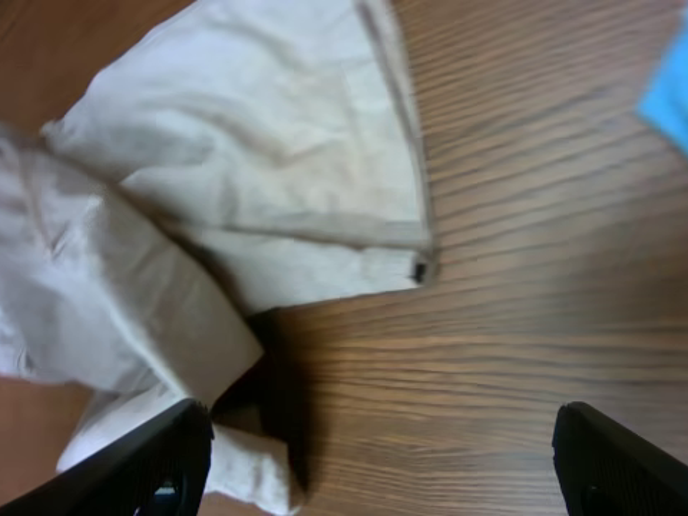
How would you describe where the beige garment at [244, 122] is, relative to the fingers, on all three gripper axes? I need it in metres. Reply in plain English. Travel 0.096 meters left, 0.022 meters up and 0.254 meters forward.
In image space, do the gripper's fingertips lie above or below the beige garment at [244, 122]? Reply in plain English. In the photo, the gripper's fingertips are below the beige garment at [244, 122].
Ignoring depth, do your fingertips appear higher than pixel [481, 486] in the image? Yes.
